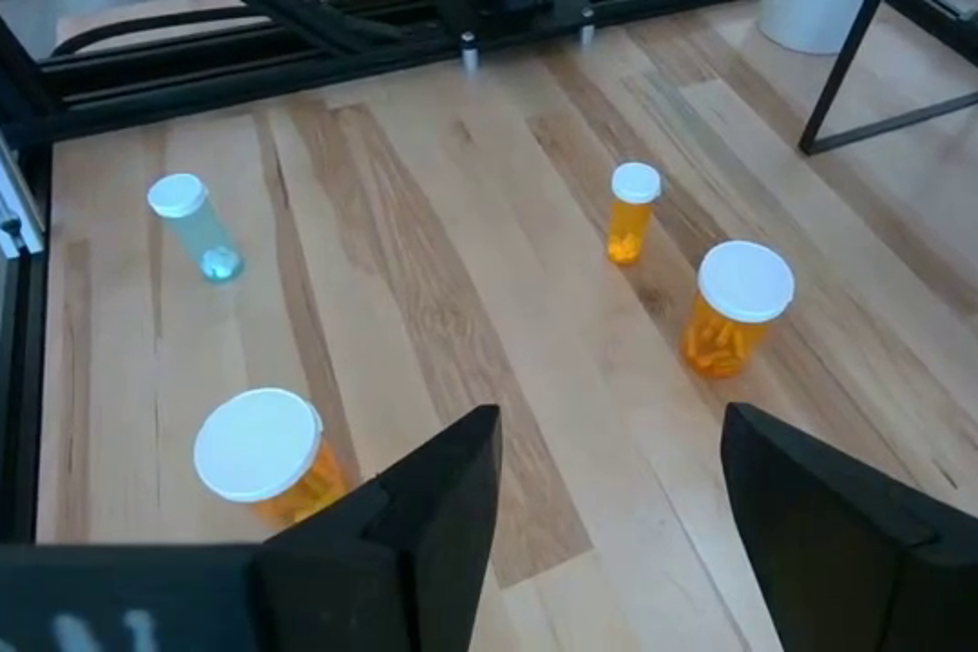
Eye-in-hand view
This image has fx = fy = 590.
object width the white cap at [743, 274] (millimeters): 45
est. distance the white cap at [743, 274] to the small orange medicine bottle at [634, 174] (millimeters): 87
